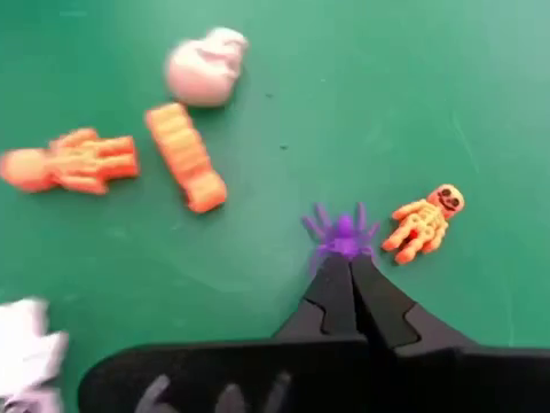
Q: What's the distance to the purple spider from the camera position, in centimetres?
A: 13.3
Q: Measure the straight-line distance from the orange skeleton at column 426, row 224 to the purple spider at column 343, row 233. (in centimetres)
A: 3.0
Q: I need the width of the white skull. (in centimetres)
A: 2.5
